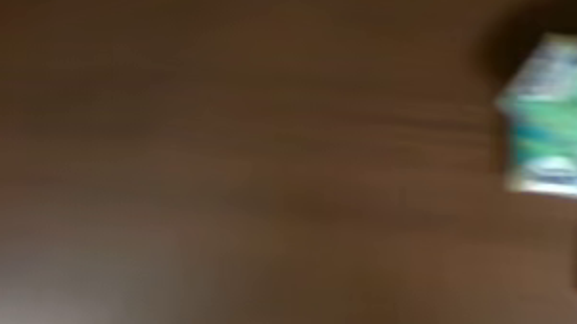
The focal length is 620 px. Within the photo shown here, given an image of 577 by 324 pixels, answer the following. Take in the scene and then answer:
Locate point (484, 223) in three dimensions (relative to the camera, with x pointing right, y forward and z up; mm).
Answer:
(133, 410, -42)

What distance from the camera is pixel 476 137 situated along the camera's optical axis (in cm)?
41.1

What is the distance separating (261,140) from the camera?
0.47m

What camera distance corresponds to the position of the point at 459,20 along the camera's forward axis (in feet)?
1.35

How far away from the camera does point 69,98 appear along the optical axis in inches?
20.86

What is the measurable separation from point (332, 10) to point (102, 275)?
0.905 feet

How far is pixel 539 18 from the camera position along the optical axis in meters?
0.39

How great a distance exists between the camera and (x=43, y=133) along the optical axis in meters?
0.54

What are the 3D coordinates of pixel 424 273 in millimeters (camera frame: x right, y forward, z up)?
(96, 428, -77)

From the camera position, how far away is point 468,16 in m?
0.41

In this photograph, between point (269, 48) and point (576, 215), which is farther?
point (269, 48)

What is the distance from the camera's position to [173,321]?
0.50 m

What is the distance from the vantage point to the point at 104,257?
522 mm

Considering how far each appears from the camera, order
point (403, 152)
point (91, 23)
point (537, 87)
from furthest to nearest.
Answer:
point (91, 23), point (403, 152), point (537, 87)

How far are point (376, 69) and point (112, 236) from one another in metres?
0.25

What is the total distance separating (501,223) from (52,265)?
14.12 inches

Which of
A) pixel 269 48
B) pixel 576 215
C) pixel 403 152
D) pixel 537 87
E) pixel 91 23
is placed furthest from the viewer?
pixel 91 23

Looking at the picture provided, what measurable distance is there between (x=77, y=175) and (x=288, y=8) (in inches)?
8.58

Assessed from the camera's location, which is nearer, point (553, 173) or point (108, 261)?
point (553, 173)

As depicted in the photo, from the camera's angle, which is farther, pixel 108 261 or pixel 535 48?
pixel 108 261

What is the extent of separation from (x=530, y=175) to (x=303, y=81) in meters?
0.17

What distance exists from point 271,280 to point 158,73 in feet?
0.59

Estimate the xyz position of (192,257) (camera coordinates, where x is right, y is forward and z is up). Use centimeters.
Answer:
(-7.0, 49.3, -7.2)
